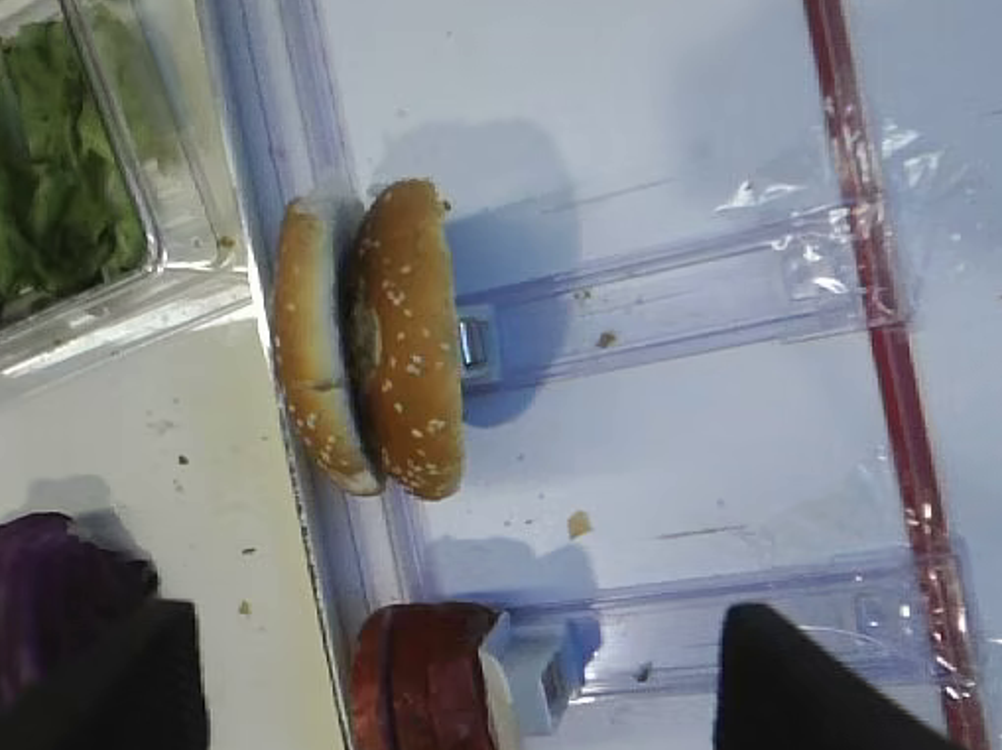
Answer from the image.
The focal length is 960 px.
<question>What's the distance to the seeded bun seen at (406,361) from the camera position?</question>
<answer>9.6 inches</answer>
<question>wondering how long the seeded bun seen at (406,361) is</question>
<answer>3.4 inches</answer>
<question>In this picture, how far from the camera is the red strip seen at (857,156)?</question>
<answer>11.3 inches</answer>
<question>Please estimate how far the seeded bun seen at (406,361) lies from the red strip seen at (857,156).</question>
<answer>6.0 inches</answer>
